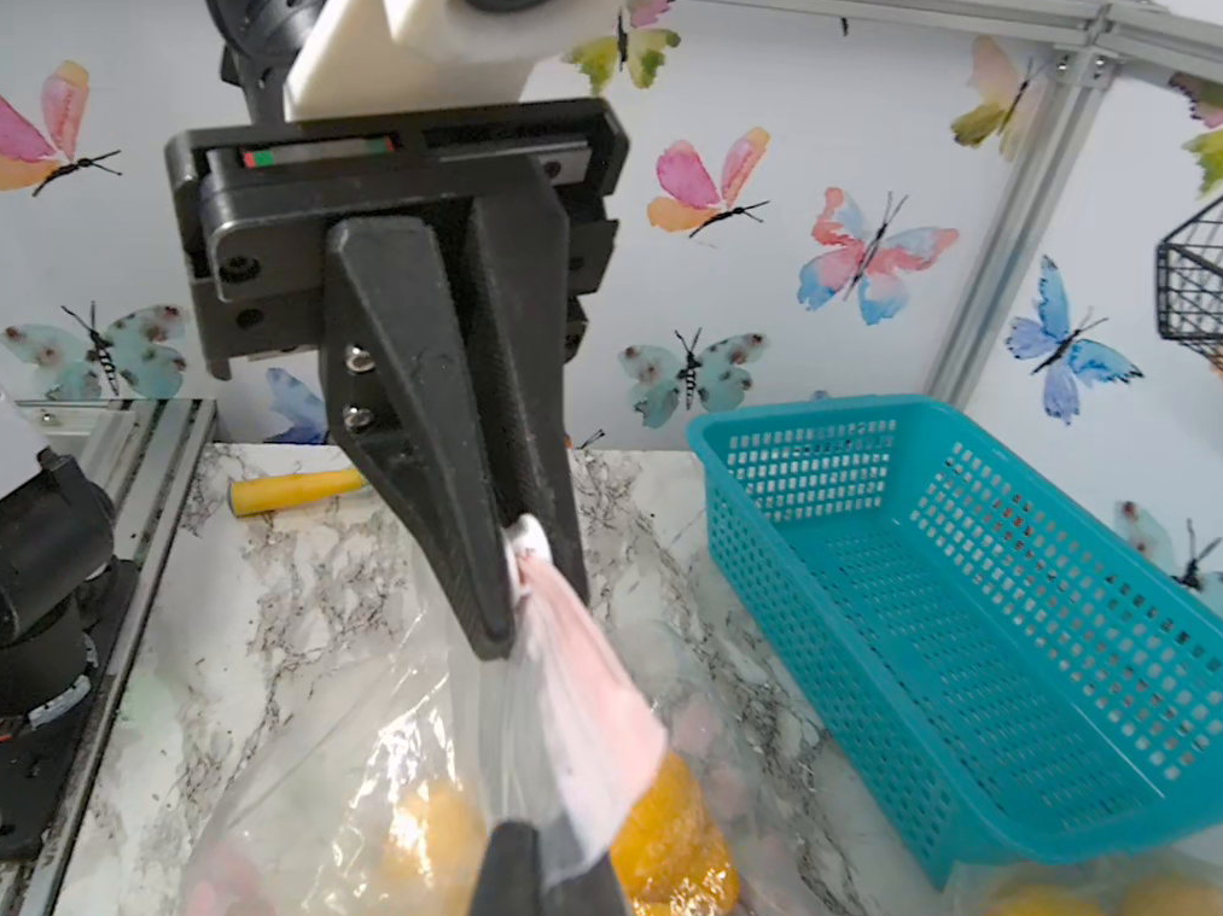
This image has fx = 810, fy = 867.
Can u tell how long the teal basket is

about 14 in

